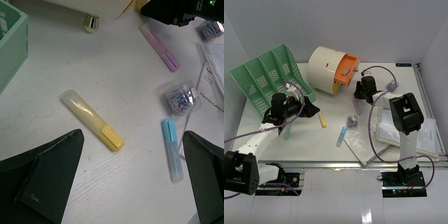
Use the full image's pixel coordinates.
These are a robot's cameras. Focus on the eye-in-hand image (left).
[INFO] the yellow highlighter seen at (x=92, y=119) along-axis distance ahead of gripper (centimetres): 8.6
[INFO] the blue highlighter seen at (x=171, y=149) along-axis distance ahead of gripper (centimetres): 8.5
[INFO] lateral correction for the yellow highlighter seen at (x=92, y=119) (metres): left by 0.065
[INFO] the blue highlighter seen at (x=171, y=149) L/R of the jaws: right
